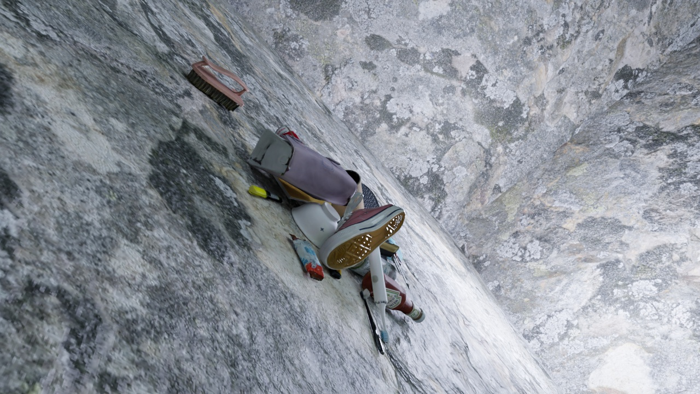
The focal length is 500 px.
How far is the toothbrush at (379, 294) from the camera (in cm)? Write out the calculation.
Opposite edges: (372, 251), (385, 342)
True span across the view: about 18.7 cm
Apparent span = sqrt((385 - 372)^2 + (342 - 251)^2) = 92 px
Depth = focal length * true span / apparent span = 500 * 18.7 / 92 = 101.6 cm
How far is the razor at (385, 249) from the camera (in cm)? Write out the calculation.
Opposite edges: (337, 230), (404, 214)
True span across the view: about 15.6 cm
Apparent span = sqrt((404 - 337)^2 + (230 - 214)^2) = 69 px
Depth = focal length * true span / apparent span = 500 * 15.6 / 69 = 113.0 cm
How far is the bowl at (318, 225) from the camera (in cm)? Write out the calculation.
Opposite edges: (293, 208), (325, 240)
True span across the view: about 9.7 cm
Apparent span = sqrt((325 - 293)^2 + (240 - 208)^2) = 45 px
Depth = focal length * true span / apparent span = 500 * 9.7 / 45 = 107.8 cm
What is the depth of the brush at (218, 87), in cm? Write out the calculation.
Opposite edges: (191, 64), (243, 102)
True span across the view: about 14.8 cm
Apparent span = sqrt((243 - 191)^2 + (102 - 64)^2) = 64 px
Depth = focal length * true span / apparent span = 500 * 14.8 / 64 = 115.6 cm
